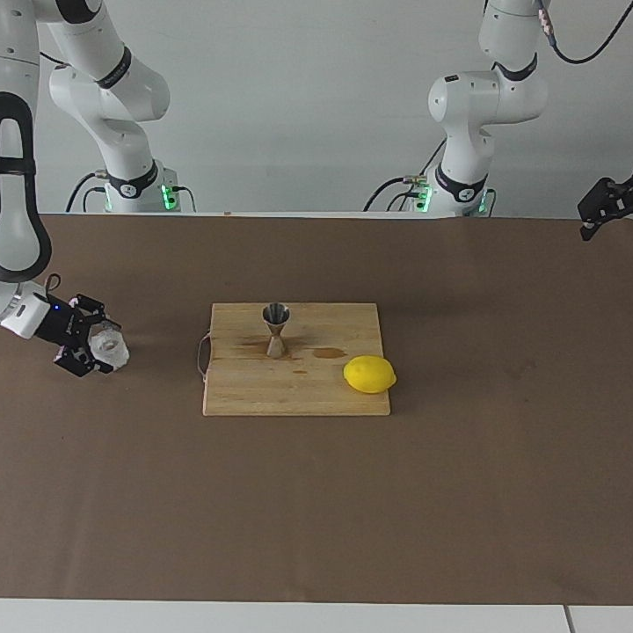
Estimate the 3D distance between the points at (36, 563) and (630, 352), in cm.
110.9
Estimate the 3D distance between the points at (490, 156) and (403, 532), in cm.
84.9
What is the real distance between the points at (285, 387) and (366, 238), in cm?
43.2
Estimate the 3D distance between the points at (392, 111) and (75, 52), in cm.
106.5
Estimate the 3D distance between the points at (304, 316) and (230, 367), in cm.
18.1
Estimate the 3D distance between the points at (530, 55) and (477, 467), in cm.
78.1
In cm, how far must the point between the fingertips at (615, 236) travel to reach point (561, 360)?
32.8
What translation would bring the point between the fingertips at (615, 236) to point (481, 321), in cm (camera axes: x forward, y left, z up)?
31.0, 8.0, -12.4
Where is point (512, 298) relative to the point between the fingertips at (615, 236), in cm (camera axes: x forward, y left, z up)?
34.4, 0.2, -7.7
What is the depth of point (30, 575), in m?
0.797
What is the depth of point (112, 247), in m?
1.191
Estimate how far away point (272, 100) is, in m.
1.697
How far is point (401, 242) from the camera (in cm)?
121.1
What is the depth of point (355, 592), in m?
0.790
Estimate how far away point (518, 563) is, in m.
0.815
